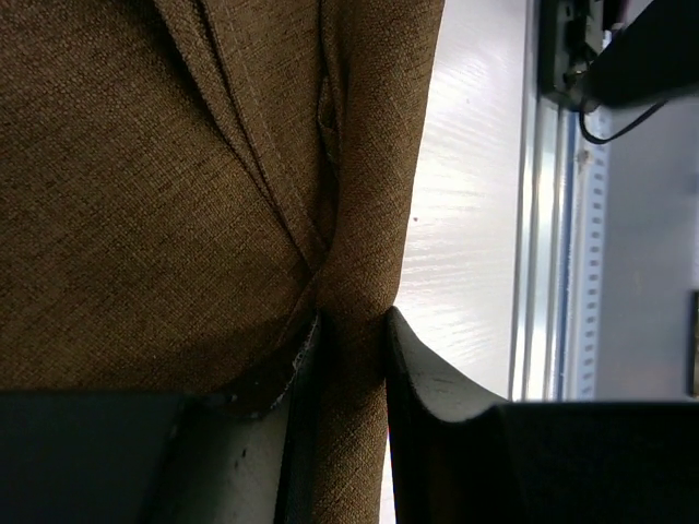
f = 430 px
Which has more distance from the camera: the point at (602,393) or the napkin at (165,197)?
point at (602,393)
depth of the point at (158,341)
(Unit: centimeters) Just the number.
11.8
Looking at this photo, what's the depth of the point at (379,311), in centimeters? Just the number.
13.9
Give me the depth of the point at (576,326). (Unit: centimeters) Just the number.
31.1
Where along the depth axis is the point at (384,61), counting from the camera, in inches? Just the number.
5.4
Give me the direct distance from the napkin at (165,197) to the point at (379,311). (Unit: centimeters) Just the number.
7.2
